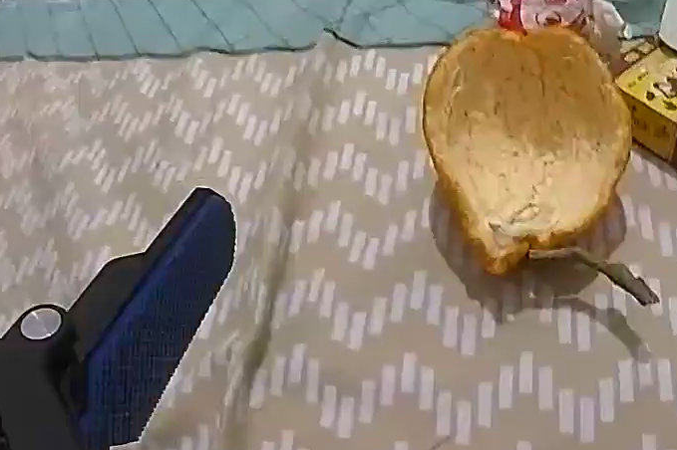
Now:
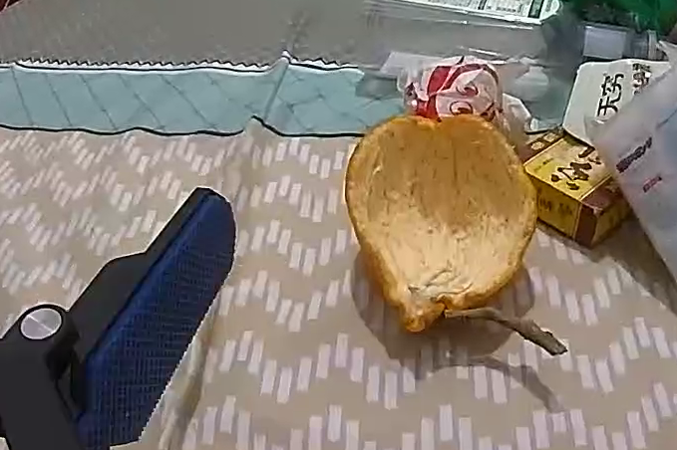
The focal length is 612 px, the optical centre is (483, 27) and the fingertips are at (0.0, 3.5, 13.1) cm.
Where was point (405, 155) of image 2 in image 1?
[488, 72]
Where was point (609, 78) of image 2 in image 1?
out of view
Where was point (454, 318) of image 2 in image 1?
[539, 258]
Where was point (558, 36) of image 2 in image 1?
out of view
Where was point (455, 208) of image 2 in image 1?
[542, 129]
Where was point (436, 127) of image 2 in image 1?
[521, 41]
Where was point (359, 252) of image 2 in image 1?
[438, 181]
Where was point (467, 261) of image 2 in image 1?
[554, 189]
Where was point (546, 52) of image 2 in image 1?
out of view
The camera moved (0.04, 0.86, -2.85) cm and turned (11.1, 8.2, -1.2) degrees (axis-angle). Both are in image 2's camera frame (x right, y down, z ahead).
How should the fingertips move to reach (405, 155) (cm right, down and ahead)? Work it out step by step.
Match in image 1: (488, 72)
Lens distortion: too large to triangulate
Estimated depth ≈ 26.3 cm
Right of the camera = (x - centre x) · depth / focal length = (405 - 483) · 26.3 / 612 = -3.4 cm
Down from the camera = (y - centre y) · depth / focal length = (155 - 27) · 26.3 / 612 = 5.5 cm
Offset = (right, down, depth) - fingertips = (-3.4, 5.5, 26.3) - (0.0, 3.5, 13.1) = (-3.4, 2.0, 13.2) cm
Would closing now pinch that exact spot? no
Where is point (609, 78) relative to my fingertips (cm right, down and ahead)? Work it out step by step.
Match in image 1: out of view, so can't triangulate
Estimated depth ≈ 35.5 cm
Right of the camera ≈ 7.5 cm
Down from the camera ≈ 3.0 cm
Offset = (right, down, depth) - fingertips = (7.5, 3.0, 35.5) - (0.0, 3.5, 13.1) = (7.5, -0.5, 22.4) cm
Would closing now pinch that exact spot? no
